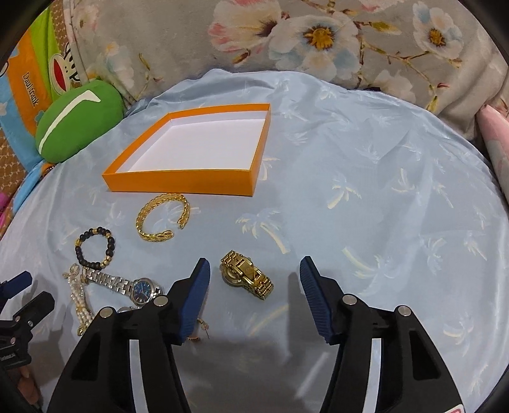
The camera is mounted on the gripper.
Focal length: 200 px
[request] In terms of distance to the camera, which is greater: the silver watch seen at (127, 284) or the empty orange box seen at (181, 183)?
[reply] the empty orange box
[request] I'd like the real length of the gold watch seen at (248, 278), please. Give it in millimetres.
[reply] It comes to about 41 mm.
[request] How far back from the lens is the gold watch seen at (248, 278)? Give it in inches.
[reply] Maybe 5.0 in.
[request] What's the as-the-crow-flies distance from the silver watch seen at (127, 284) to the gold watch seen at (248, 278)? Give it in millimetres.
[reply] Close to 102 mm.
